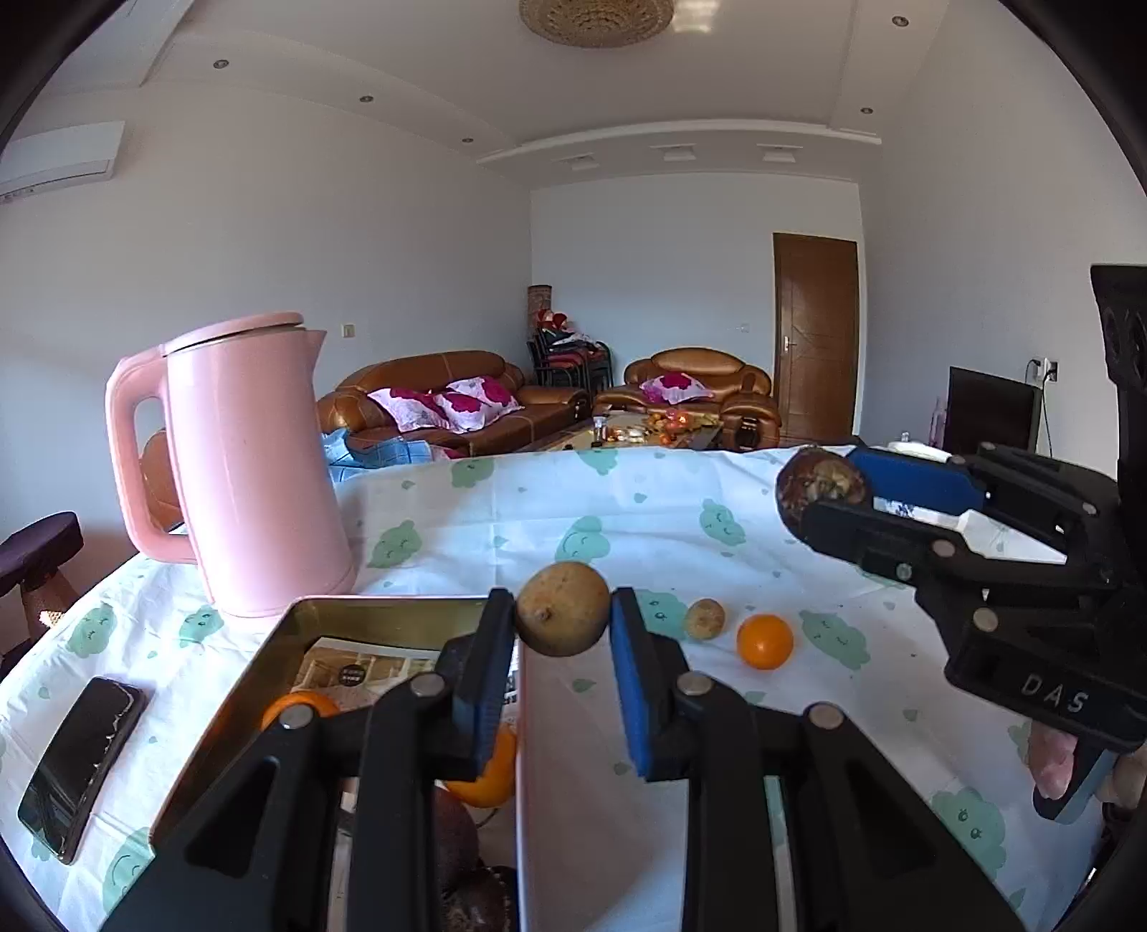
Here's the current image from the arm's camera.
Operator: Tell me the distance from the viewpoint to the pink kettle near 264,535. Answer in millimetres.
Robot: 261
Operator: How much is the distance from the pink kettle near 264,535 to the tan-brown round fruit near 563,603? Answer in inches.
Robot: 10.3
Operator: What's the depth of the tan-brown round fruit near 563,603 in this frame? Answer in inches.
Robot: 4.3
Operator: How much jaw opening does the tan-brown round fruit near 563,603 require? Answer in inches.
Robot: 0.9
